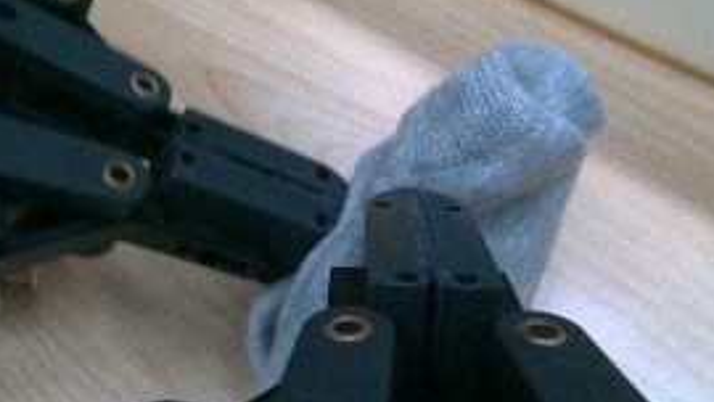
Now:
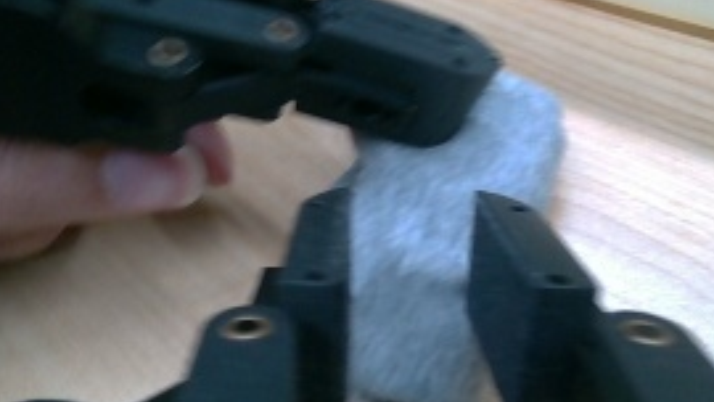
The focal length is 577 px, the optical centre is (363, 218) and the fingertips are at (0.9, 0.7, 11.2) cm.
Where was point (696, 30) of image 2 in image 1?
[655, 54]
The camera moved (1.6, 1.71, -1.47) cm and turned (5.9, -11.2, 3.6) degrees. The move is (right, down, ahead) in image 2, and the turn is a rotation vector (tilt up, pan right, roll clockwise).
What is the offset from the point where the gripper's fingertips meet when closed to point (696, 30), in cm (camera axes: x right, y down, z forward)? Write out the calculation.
Same point in image 1: (655, 54)
Lens distortion: small
Corrected for the turn = (655, 54) rotated by (-5.9, 11.2, -3.6) degrees = (793, 77)
Shift in x = 793 - 696 = 97 px
Pixels from centre = 793 - 363 = 430 px
Depth = (focal length × move right - pixels from centre × move ahead) / shift = (577 × 1.6 - 430 × (-1.47)) / 97 = (923.2 - (-632.1)) / 97 = 1555.3 / 97 = 16.0 cm
Right of the camera = (x - centre x) × depth / focal length = (696 - 363) × 16.0 / 577 = 9.2 cm
Down from the camera = (y - centre y) × depth / focal length = (30 - 218) × 16.0 / 577 = -5.2 cm
Offset = (right, down, depth) - fingertips = (9.2, -5.2, 16.0) - (0.9, 0.7, 11.2) = (8.3, -5.9, 4.8) cm
Between the fingers? no
